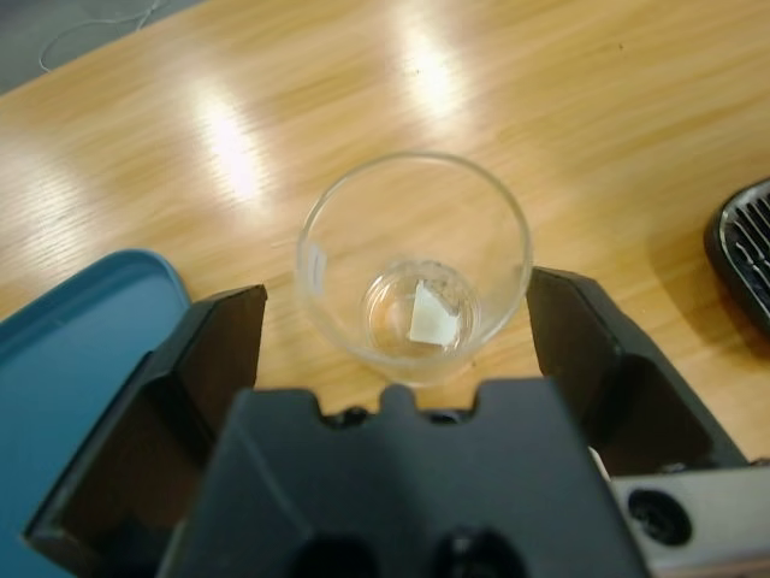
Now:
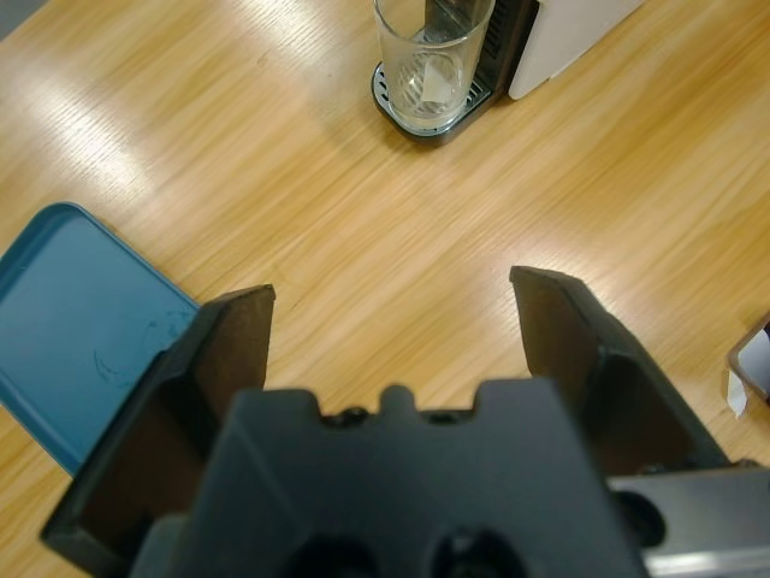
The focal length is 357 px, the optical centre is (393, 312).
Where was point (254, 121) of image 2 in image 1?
[468, 219]
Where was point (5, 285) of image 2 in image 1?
[27, 337]
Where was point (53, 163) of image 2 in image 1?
[165, 189]
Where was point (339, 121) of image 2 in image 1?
[615, 259]
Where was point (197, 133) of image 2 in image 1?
[377, 211]
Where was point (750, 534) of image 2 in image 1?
on the gripper
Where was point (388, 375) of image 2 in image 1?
out of view
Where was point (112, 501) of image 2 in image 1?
on the gripper
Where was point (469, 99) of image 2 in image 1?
out of view
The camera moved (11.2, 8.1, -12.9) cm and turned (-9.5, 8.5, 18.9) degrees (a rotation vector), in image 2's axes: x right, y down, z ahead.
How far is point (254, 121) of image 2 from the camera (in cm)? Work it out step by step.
In image 1: (468, 219)
Lens distortion: small
With the camera's turn undone = (468, 219) rotated by (9.5, -8.5, -18.9) degrees = (372, 143)
Disparity in x = 372 - 254 = 118 px
Pixels from centre = 372 - 393 = -21 px
Depth = (focal length · move right - pixels from centre · move ahead) / disparity = (357 · 11.2 - (-21) · (-12.9)) / 118 = (3998.4 - 270.9) / 118 = 3727.5 / 118 = 31.6 cm
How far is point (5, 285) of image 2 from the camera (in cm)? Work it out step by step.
In image 1: (27, 337)
Lens distortion: too large to triangulate
Estimated depth ≈ 30.7 cm
